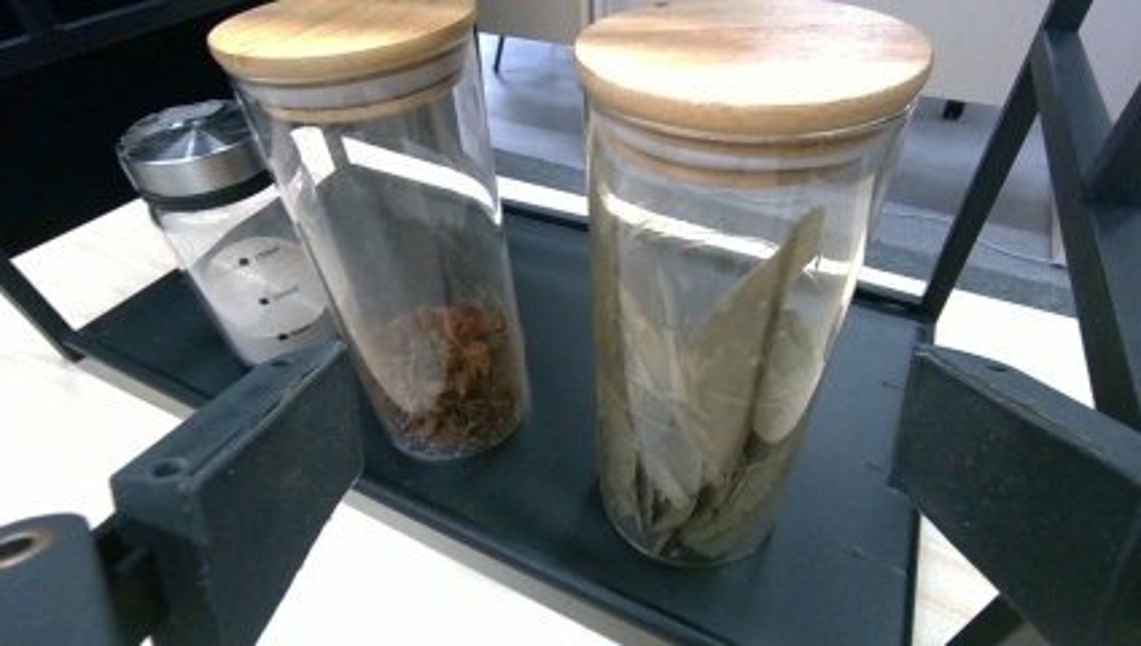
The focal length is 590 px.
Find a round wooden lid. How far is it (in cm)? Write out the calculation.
Location: (738, 68)
Endpoints: (579, 68), (929, 68)
Size in pixels = 929 - 579 = 350 px
Physical size: about 6.1 cm
Distance from the camera = focal length * physical size / size in pixels = 590 * 6.1 / 350 = 10.3 cm
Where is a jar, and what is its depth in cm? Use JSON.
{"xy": [353, 74], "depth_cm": 13.1}
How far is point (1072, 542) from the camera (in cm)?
6.4
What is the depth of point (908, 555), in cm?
19.5
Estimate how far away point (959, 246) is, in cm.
25.8
